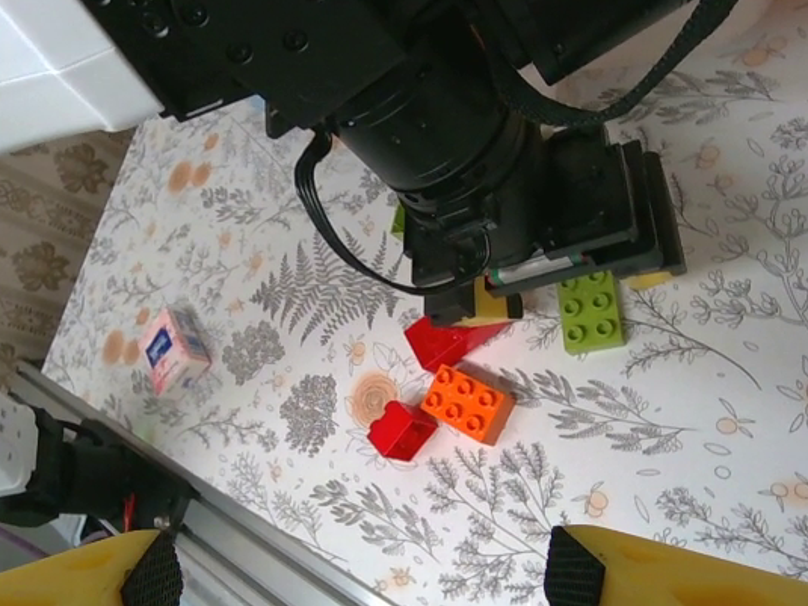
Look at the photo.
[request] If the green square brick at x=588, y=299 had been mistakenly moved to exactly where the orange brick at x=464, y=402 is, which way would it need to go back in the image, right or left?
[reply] right
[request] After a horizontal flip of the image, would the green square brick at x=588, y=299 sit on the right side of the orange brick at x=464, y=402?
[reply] no
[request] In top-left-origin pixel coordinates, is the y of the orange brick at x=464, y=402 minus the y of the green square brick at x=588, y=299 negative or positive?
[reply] positive
